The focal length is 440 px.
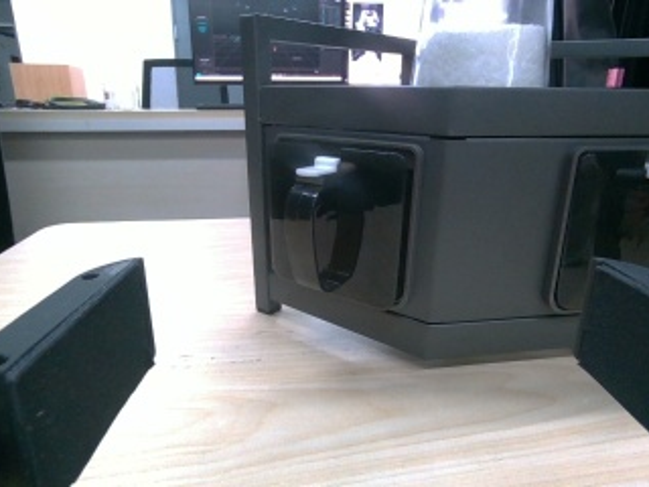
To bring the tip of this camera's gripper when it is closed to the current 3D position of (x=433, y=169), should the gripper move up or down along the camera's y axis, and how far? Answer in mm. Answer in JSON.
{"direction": "up", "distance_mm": 36}

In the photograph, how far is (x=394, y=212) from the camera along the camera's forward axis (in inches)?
7.00

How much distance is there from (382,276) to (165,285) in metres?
0.169

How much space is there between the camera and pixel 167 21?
3.615 metres

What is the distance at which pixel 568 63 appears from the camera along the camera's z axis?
1.428 meters

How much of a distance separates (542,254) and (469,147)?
0.060m

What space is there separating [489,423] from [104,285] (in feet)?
0.483

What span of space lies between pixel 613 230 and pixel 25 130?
1697 millimetres

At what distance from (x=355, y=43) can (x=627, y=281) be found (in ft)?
0.842

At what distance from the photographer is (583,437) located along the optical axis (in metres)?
0.159

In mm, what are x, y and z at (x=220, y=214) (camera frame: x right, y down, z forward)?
(-389, -110, 1640)

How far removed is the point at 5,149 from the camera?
142.8cm

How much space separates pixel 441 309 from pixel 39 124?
5.353 ft

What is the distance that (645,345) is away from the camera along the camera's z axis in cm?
7.9

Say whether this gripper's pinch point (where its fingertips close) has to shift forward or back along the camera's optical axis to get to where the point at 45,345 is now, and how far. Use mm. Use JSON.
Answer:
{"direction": "back", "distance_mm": 53}

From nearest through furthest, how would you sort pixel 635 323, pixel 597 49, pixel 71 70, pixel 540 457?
pixel 635 323 → pixel 540 457 → pixel 597 49 → pixel 71 70

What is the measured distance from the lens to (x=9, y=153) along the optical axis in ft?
4.713

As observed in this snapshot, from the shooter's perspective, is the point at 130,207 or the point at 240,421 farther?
the point at 130,207

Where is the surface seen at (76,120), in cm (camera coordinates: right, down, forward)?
(-82.2, -40.6, 144.0)

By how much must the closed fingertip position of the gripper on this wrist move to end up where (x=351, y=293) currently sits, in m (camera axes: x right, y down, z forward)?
(0.004, 0.015, 0.089)

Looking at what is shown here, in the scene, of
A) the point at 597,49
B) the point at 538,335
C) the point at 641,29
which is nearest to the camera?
the point at 538,335

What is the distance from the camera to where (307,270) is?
0.180 m

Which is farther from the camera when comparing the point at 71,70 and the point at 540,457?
the point at 71,70

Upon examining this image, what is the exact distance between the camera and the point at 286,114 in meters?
0.202

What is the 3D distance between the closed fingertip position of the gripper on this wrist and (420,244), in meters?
0.072

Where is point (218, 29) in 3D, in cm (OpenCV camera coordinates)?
(-42.0, -84.4, 172.9)

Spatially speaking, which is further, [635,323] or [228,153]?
[228,153]
